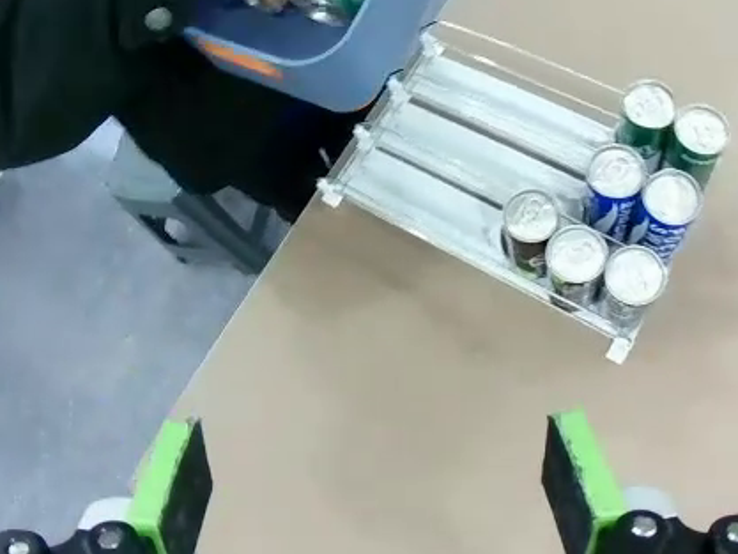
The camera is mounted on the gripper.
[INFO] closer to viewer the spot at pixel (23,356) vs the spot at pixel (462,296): The spot at pixel (462,296)
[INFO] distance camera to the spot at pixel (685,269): 0.612 m
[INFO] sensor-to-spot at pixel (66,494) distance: 1.700 m
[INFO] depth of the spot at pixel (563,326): 0.632 m
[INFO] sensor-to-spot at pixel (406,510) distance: 0.622 m
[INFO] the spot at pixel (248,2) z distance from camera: 0.519 m
